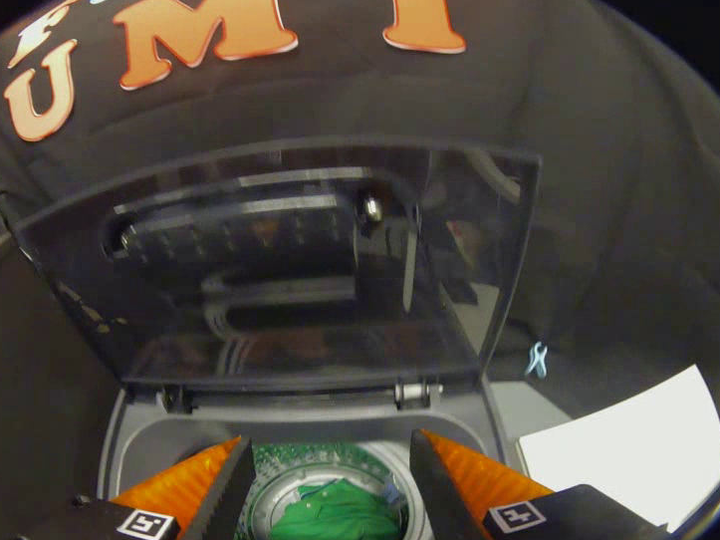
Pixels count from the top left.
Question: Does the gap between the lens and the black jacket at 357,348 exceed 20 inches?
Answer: No black jacket visible

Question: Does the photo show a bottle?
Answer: No

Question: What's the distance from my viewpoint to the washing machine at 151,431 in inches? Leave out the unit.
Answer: 9.5

